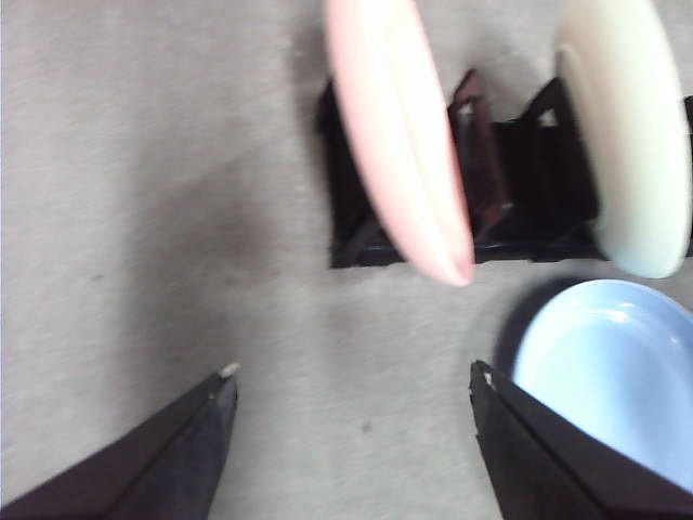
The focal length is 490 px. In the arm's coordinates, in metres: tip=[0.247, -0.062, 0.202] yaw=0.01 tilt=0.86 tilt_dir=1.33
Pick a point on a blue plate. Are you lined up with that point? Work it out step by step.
Blue plate: at (617, 369)
Spot straight below the gripper: (268, 450)
Error right in the picture ≈ 0.250 m
Error up in the picture ≈ 0.061 m
Picture right, in the arm's axes = (cos(yaw), sin(yaw)) = (cos(0.01), sin(0.01)) = (1.000, 0.010)
Picture up, in the arm's axes = (-sin(yaw), cos(yaw)) = (-0.010, 1.000)
Move = error right · picture right + error up · picture up = 0.250 · (1.000, 0.010) + 0.061 · (-0.010, 1.000) = (0.249, 0.064) m
Goal = tip + move = (0.247, -0.062) + (0.249, 0.064) = (0.496, 0.002) m
Distance to move = √(0.249² + 0.064²) = 0.257 m
Lined up (within 0.02 m)? 0.257 ≥ 0.02, so no
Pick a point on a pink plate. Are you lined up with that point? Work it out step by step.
Pink plate: at (401, 142)
Spot straight below the gripper: (268, 450)
Error right in the picture ≈ 0.028 m
Error up in the picture ≈ 0.107 m
Picture right, in the arm's axes = (cos(yaw), sin(yaw)) = (cos(0.01), sin(0.01)) = (1.000, 0.010)
Picture up, in the arm's axes = (-sin(yaw), cos(yaw)) = (-0.010, 1.000)
Move = error right · picture right + error up · picture up = 0.028 · (1.000, 0.010) + 0.107 · (-0.010, 1.000) = (0.027, 0.107) m
Goal = tip + move = (0.247, -0.062) + (0.027, 0.107) = (0.274, 0.045) m
Distance to move = √(0.027² + 0.107²) = 0.110 m
Lined up (within 0.02 m)? 0.110 ≥ 0.02, so no
